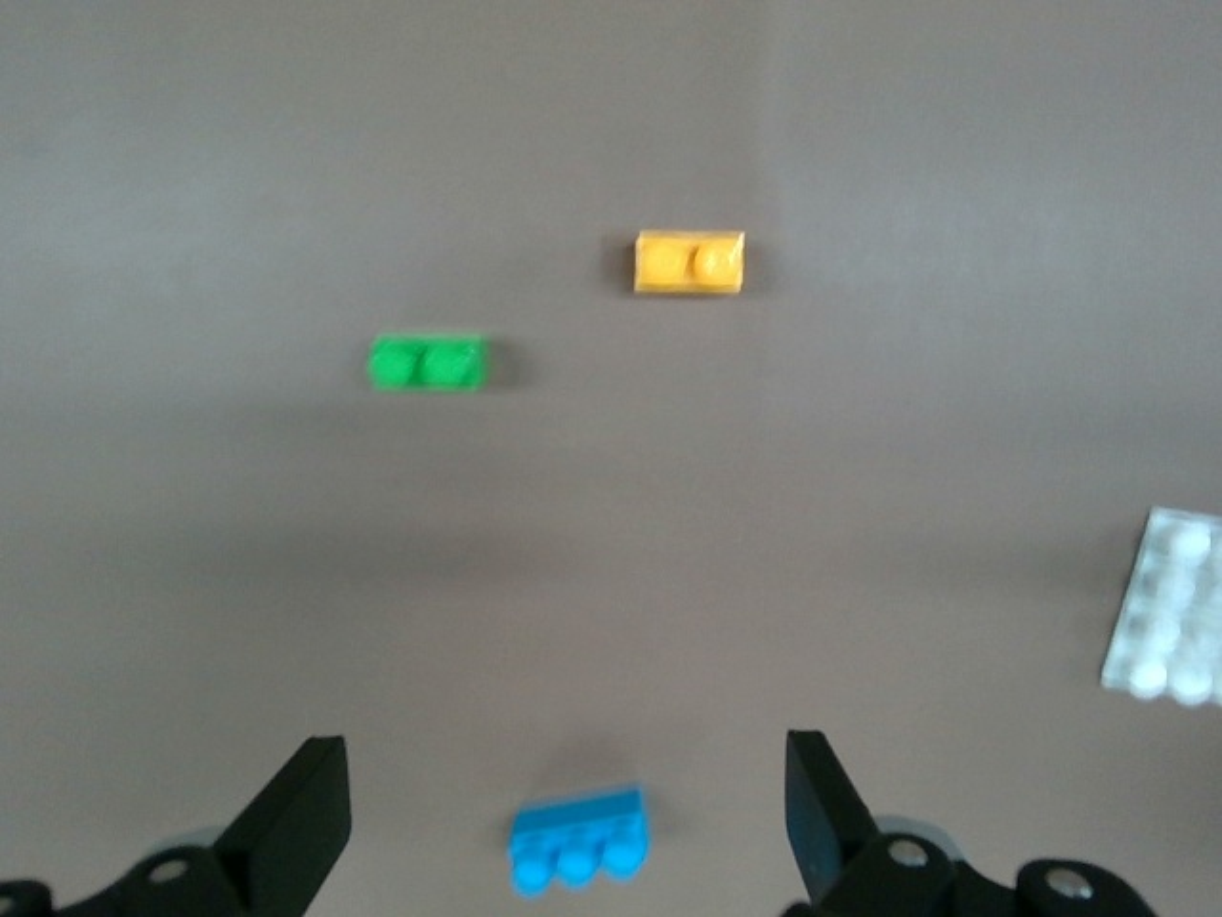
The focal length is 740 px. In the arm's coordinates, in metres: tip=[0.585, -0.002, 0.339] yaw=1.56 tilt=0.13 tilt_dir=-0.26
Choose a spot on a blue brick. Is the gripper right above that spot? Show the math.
Blue brick: pixel (579, 845)
Spot straight below the gripper: (617, 451)
Offset right in the picture ≈ -0.029 m
Offset up in the picture ≈ -0.263 m
Picture right, in the arm's axes = (cos(yaw), sin(yaw)) = (cos(1.56), sin(1.56)) = (0.011, 1.000)
Picture up, in the arm's axes = (-sin(yaw), cos(yaw)) = (-1.000, 0.011)
Move = offset right * picture right + offset up * picture up = -0.029 * (0.011, 1.000) + (-0.263) * (-1.000, 0.011) = (0.263, -0.032) m
Target = tip + move = (0.585, -0.002) + (0.263, -0.032) = (0.848, -0.034) m
Length of the move = sqrt(0.263^2 + (-0.032)^2) = 0.265 m
Lined up (within 0.02 m)? 0.265 >= 0.02, so no
